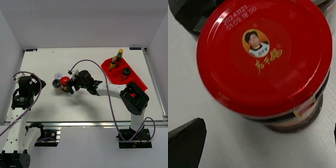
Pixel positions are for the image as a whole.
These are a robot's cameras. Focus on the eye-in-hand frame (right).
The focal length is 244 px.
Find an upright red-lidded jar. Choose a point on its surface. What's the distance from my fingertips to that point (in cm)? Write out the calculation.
Where the fingertips would meet: pixel (269, 125), depth: about 14.9 cm
Upright red-lidded jar: pixel (266, 51), depth: about 11.3 cm
Ahead = object depth - fingertip depth = 11.3 - 14.9 = -3.6 cm
Right of the fingertips: about 0.0 cm
Down from the fingertips: about -3.8 cm
Straight-line distance = sqrt(ahead^2 + right^2 + down^2) = sqrt((-3.6)^2 + 0.0^2 + (-3.8)^2) = 5.2 cm
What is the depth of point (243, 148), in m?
0.238
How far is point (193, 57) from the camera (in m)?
0.266
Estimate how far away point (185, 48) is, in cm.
26.9
